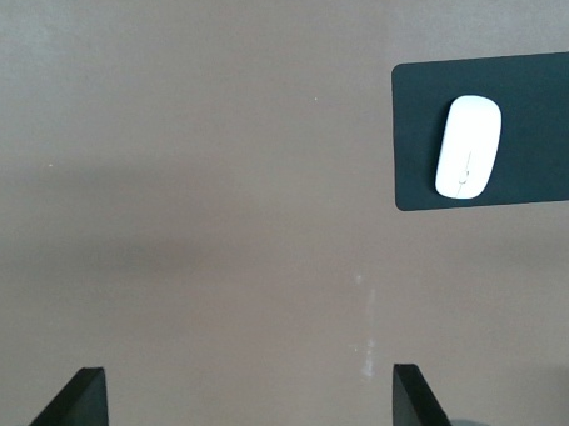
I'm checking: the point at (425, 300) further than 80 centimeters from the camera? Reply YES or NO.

NO.

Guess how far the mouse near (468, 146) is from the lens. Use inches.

Approx. 20.2 inches.

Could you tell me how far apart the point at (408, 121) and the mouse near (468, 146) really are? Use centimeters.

Approx. 6.8 centimeters.

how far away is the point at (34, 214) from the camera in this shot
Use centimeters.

Approx. 56.1 centimeters.

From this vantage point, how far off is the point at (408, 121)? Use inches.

Approx. 20.8 inches.

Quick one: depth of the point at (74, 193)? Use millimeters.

Approx. 554 millimeters.

